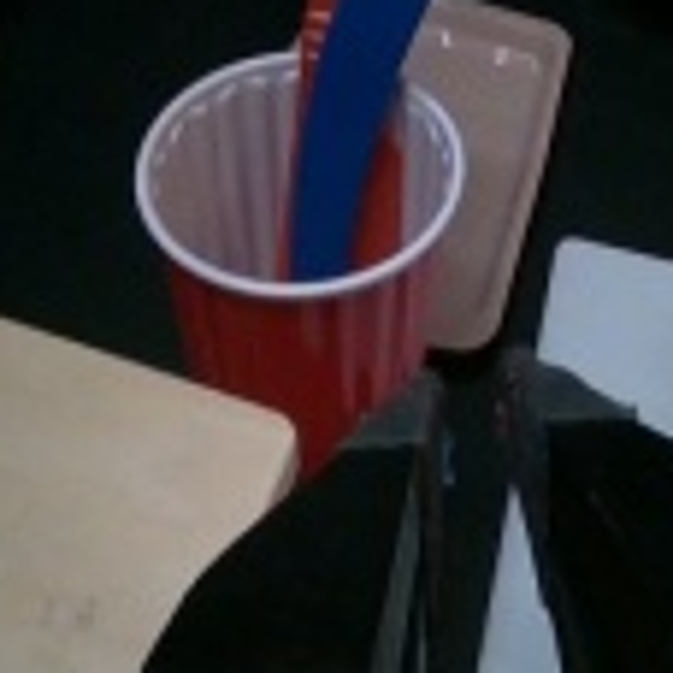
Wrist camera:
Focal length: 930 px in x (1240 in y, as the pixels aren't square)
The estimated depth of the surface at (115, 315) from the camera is four hundred four millimetres.
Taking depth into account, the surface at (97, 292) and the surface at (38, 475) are two hundred two millimetres apart.
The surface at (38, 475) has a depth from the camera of two hundred eighteen millimetres.
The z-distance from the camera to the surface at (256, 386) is two hundred sixty-five millimetres.
